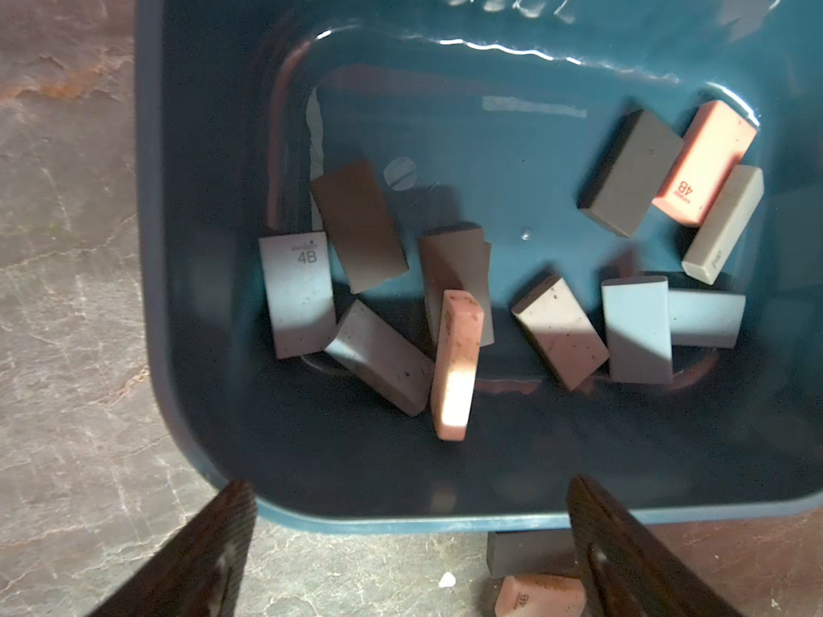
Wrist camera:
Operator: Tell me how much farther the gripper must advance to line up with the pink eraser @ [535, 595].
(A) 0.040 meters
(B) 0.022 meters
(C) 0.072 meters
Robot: (A)
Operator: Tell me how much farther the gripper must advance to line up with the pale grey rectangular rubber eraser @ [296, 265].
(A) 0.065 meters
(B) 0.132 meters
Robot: (A)
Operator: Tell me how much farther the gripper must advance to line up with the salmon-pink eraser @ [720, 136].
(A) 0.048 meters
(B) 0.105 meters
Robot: (B)
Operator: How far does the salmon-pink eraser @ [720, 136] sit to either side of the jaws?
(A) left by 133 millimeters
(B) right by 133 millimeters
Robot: (B)
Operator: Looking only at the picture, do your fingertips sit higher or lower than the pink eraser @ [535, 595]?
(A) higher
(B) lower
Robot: (A)
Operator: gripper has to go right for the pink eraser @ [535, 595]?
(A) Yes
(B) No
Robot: (A)
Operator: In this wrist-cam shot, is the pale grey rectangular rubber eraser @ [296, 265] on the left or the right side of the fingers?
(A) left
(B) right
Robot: (A)
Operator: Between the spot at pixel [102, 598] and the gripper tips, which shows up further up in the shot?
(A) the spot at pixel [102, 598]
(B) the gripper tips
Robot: (B)
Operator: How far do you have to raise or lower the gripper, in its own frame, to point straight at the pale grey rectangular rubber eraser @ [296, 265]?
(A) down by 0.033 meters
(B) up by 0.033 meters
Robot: (B)
